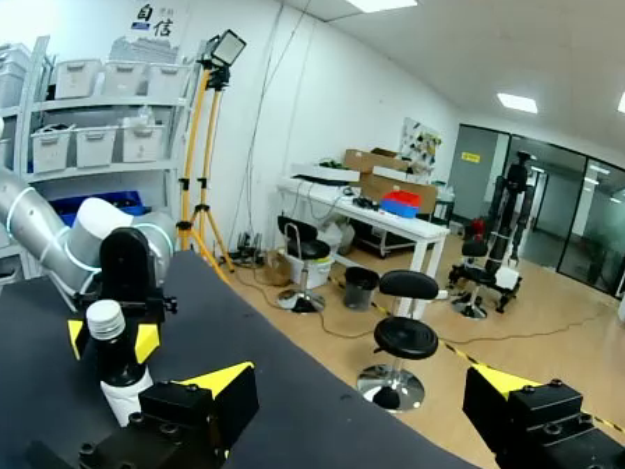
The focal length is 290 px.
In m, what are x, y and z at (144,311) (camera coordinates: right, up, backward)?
(-0.200, -0.080, -0.294)

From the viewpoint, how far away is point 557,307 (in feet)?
7.187

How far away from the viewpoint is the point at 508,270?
2212mm

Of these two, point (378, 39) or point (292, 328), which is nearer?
point (292, 328)

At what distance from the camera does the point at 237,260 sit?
2618 mm

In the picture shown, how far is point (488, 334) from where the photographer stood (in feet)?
5.736

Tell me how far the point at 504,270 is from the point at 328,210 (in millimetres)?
1689

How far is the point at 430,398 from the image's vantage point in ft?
3.893

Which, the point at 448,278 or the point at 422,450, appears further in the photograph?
the point at 448,278

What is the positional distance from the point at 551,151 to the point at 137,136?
15.611ft

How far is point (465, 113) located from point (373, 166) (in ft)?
8.375

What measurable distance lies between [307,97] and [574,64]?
2.385m

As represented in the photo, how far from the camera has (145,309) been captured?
0.974 feet

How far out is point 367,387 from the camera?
1233mm

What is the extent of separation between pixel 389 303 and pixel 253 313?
1.728 metres

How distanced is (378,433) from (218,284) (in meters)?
0.532

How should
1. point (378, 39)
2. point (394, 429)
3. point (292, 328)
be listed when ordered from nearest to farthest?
point (394, 429) → point (292, 328) → point (378, 39)

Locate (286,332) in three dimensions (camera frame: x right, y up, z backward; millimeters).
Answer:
(-164, -573, -1670)

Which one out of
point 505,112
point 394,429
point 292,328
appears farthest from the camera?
point 505,112

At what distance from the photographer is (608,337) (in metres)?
1.598

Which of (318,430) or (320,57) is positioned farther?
(320,57)

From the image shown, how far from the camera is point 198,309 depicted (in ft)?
1.971

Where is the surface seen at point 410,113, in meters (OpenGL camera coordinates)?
(1.186, 1.593, -3.419)
